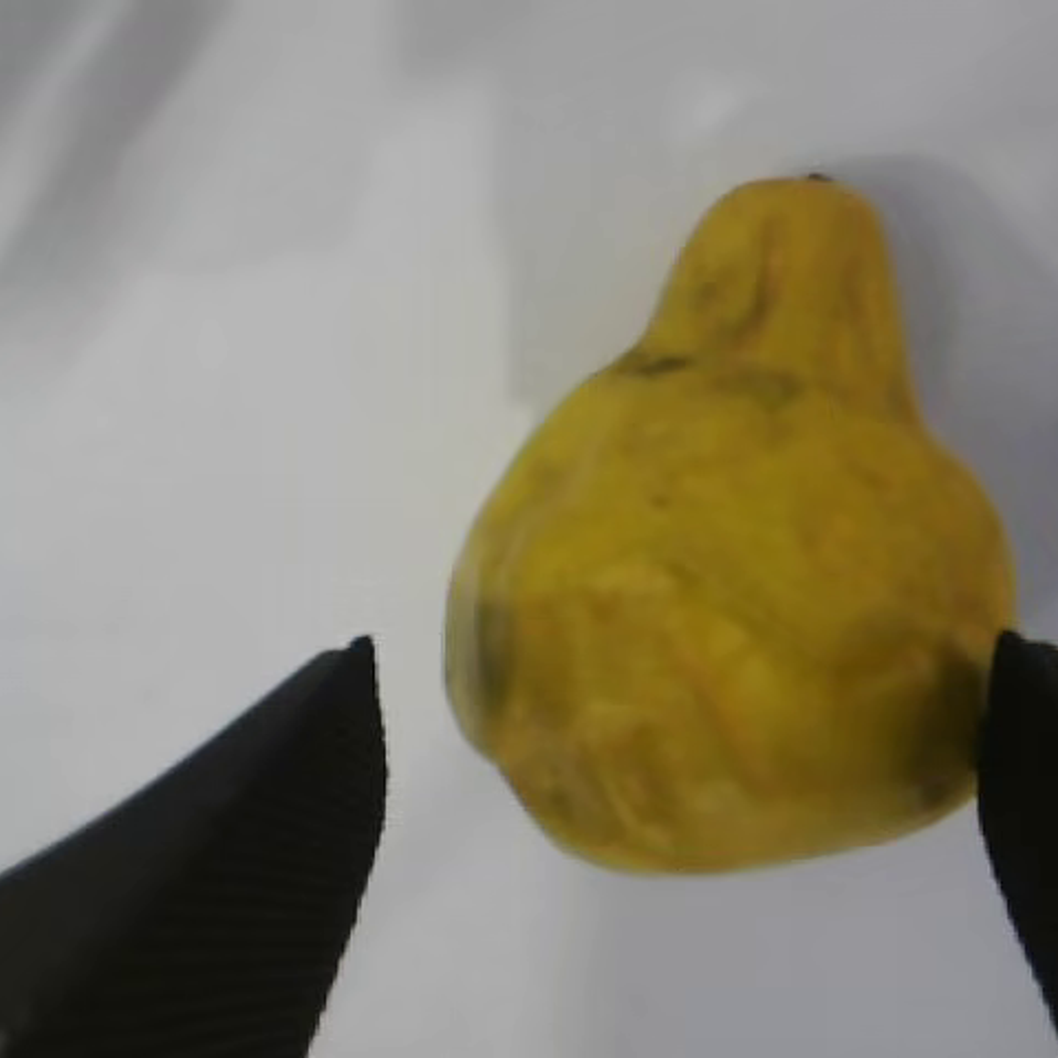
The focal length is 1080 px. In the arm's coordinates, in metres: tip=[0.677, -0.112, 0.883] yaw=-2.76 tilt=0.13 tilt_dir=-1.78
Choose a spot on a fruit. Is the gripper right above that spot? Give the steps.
Fruit: at (730, 574)
Where the gripper would land: (679, 715)
Gap right in the image ≈ 0.003 m
Gap up in the image ≈ 0.021 m
Image right, in the arm's axes = (cos(yaw), sin(yaw)) = (cos(-2.76), sin(-2.76)) = (-0.928, -0.372)
Image up, in the arm's axes = (-sin(yaw), cos(yaw)) = (0.372, -0.928)
Move = gap right · image right + gap up · image up = 0.003 · (-0.928, -0.372) + 0.021 · (0.372, -0.928) = (0.005, -0.021) m
New position = tip + move = (0.677, -0.112) + (0.005, -0.021) = (0.682, -0.133) m
Length of the move = √(0.005² + (-0.021)²) = 0.022 m
Lined up (within 0.02 m)? 0.022 ≥ 0.02, so no
